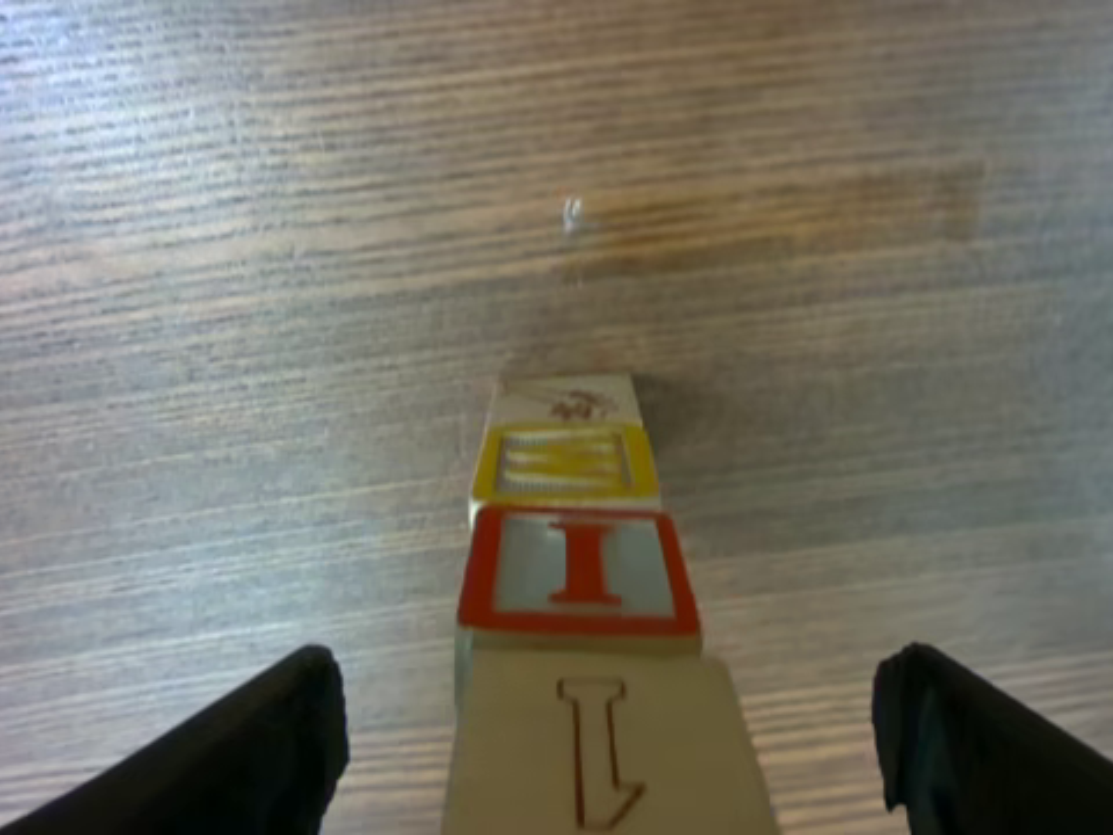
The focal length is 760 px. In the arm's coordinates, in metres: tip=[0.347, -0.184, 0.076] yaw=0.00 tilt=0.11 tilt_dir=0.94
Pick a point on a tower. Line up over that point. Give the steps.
Tower: at (573, 571)
Going straight down, the gripper lands at: (599, 428)
Error right in the image ≈ -0.005 m
Error up in the image ≈ 0.012 m (measured parallel to the ground, though from here the point appears below the landing spot)
Image right, in the arm's axes = (cos(yaw), sin(yaw)) = (cos(0.00), sin(0.00)) = (1.000, 0.000)
Image up, in the arm's axes = (-sin(yaw), cos(yaw)) = (0.000, 1.000)
Move = error right · image right + error up · image up = -0.005 · (1.000, 0.000) + 0.012 · (0.000, 1.000) = (-0.005, 0.012) m
New position = tip + move = (0.347, -0.184) + (-0.005, 0.012) = (0.342, -0.172) m
Length of the move = √((-0.005)² + 0.012²) = 0.013 m
Lined up before moving (within 0.02 m)? 0.013 < 0.02, so yes
